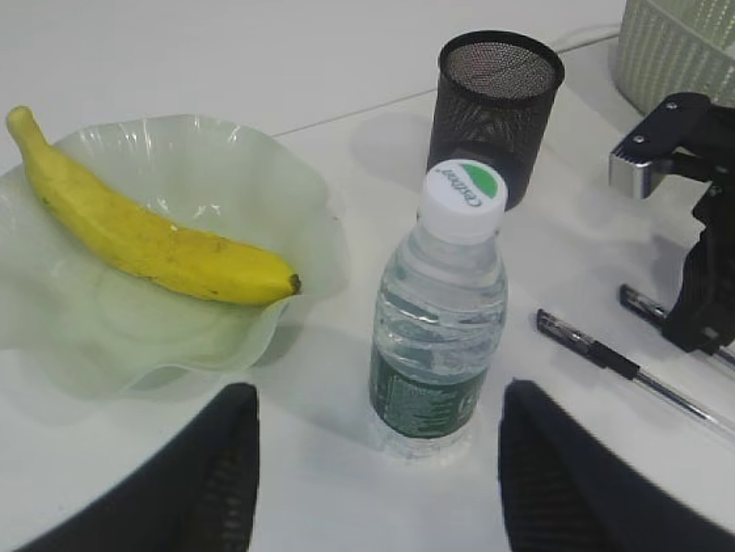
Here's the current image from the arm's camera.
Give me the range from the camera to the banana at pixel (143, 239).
0.403 m
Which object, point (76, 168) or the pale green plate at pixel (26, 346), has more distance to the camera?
point (76, 168)
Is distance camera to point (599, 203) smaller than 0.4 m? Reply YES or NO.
NO
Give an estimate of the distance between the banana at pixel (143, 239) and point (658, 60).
0.422 m
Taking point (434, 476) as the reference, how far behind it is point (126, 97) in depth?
0.201 m
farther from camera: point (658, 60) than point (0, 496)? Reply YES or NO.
YES
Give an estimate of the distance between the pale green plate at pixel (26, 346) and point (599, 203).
0.399 m
